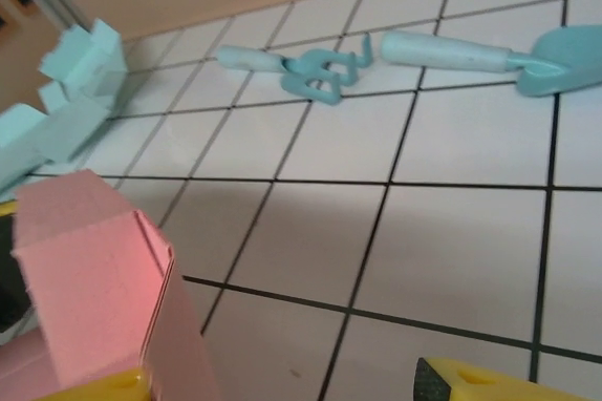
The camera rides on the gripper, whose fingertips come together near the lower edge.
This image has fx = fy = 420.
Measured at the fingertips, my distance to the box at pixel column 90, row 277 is 76 mm.
